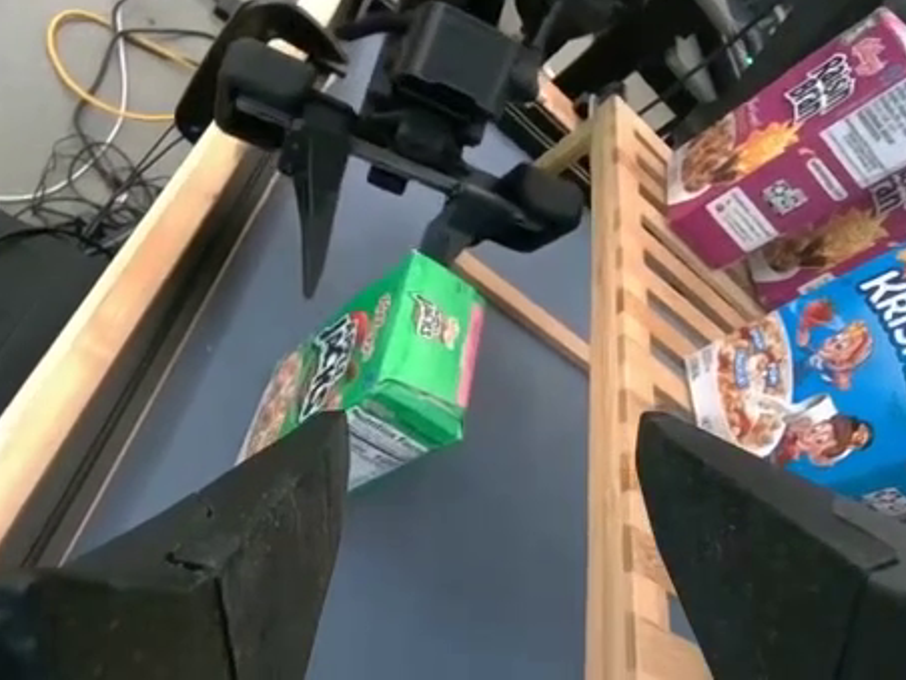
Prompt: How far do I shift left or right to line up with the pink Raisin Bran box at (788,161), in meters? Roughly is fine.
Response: 0.15 meters right

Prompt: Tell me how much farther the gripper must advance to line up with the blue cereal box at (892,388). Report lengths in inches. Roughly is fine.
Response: 3 inches

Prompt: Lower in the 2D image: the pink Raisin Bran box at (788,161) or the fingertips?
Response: the fingertips

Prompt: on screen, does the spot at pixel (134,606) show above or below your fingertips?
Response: below

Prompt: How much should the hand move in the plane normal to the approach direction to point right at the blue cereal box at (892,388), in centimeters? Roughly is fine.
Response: 13 centimeters right, 3 centimeters down

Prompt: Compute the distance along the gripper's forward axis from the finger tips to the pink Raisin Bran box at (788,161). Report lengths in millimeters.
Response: 204 millimeters

